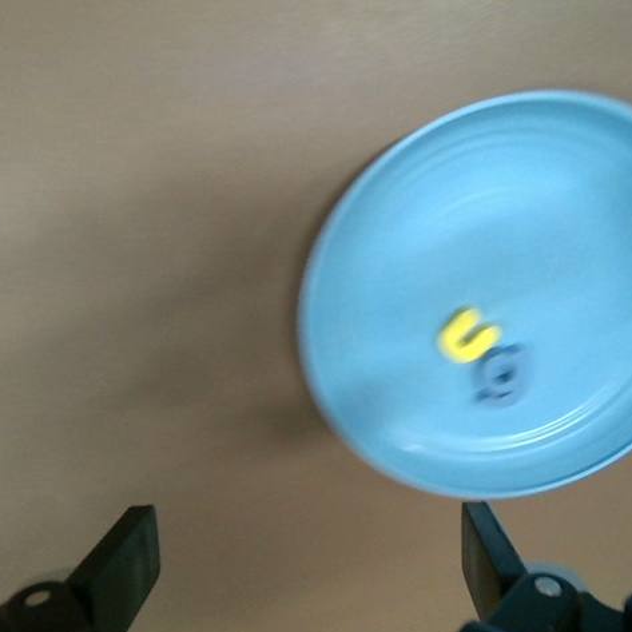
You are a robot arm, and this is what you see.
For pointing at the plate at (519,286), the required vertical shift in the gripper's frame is up.
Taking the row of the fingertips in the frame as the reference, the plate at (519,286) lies above it.
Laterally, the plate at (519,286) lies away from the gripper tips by 0.096 m right.
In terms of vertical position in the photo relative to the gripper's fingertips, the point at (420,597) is further down.
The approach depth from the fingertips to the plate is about 0.094 m.
